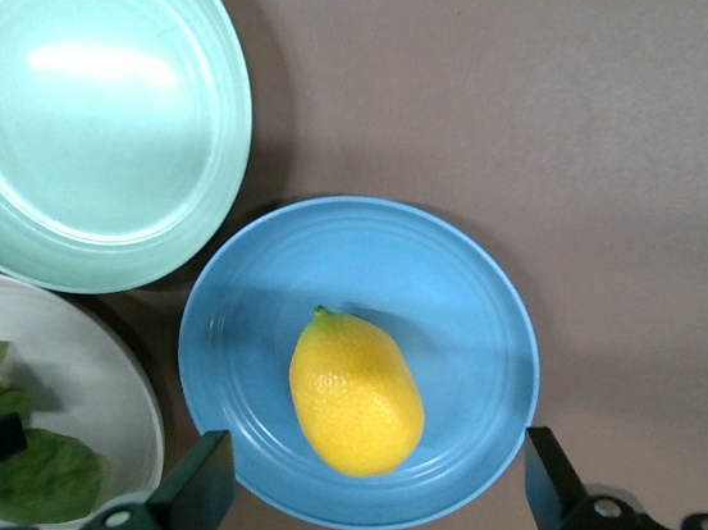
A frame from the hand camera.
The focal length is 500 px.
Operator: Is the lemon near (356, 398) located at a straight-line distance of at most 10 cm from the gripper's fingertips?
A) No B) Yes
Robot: B
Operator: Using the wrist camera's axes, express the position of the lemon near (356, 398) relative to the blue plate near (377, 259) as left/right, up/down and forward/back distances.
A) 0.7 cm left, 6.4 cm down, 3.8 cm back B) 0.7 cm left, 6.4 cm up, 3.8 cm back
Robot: A
